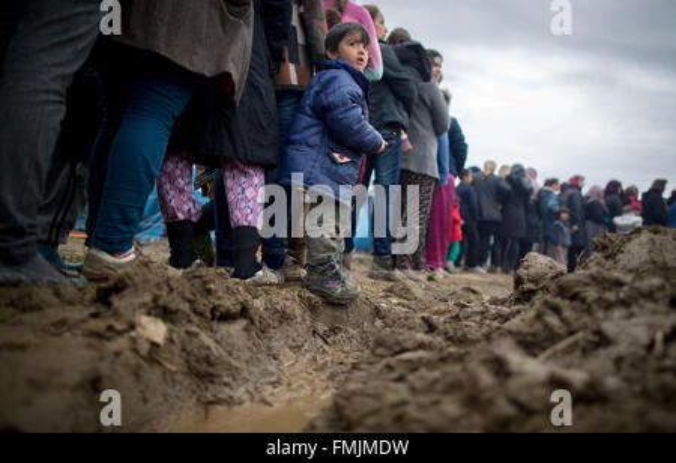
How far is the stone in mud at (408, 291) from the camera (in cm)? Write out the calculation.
Edges: (386, 287), (426, 298)
Actual span: about 28.6 cm
Span in pixels = sqrt((426 - 386)^2 + (298 - 287)^2) = 41 px
Focal length: about 430 px
Distance = focal length * actual span / span in pixels = 430 * 28.6 / 41 = 300.0 cm
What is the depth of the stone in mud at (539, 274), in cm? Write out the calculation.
Edges: (515, 301), (564, 265)
Actual span: about 27.5 cm
Span in pixels = sqrt((564 - 515)^2 + (301 - 265)^2) = 61 px
Distance = focal length * actual span / span in pixels = 430 * 27.5 / 61 = 193.9 cm
